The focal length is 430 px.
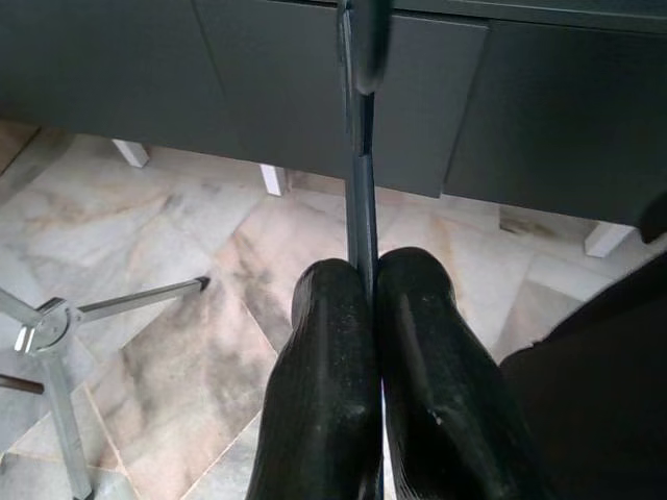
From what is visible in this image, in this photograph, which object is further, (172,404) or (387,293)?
(172,404)

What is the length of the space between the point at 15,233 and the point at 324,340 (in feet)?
4.038

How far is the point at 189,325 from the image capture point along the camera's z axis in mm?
884

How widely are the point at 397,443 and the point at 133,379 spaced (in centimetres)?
90.4

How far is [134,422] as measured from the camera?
0.797 m

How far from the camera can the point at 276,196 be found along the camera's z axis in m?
1.031

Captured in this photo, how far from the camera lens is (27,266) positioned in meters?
0.970

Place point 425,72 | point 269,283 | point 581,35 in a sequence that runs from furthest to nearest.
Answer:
point 269,283
point 425,72
point 581,35

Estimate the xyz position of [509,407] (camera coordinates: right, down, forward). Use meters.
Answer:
(0.023, 0.022, 0.059)

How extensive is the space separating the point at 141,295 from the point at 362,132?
770 mm

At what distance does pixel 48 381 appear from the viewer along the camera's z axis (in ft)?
1.920

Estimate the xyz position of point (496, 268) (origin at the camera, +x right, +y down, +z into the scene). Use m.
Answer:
(0.334, 0.036, 0.912)

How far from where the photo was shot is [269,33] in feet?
1.758

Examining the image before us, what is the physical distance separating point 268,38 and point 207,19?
83 millimetres

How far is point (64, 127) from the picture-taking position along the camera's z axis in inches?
33.81

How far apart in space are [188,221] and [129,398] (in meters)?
0.407

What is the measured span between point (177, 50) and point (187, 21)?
0.061 m

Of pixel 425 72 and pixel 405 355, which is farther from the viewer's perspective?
pixel 425 72

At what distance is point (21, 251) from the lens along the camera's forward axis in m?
0.989

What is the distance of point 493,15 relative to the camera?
448 millimetres

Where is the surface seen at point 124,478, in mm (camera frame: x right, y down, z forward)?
(-386, 405, 752)

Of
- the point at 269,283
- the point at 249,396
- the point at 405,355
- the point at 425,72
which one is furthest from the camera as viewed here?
the point at 269,283

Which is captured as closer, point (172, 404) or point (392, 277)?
point (392, 277)
